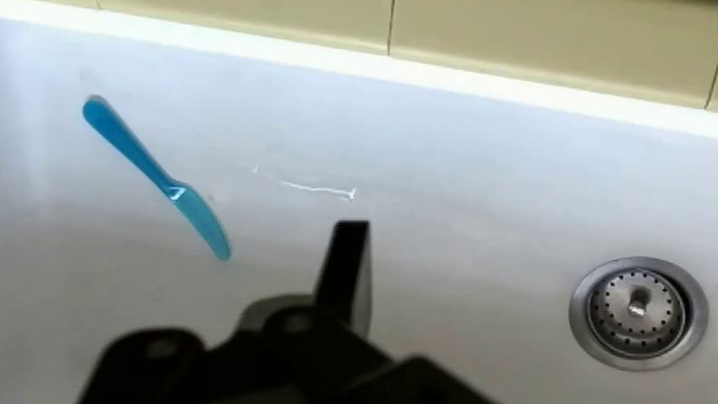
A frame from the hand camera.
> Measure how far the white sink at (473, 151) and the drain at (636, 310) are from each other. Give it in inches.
7.7 in
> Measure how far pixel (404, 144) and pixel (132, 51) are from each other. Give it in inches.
8.9 in
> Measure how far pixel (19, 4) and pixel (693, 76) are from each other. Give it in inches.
13.5 in
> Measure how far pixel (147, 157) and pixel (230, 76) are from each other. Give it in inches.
4.3 in
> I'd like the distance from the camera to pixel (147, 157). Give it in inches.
25.6 in
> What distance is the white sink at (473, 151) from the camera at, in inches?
22.9 in
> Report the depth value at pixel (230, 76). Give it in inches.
23.6 in
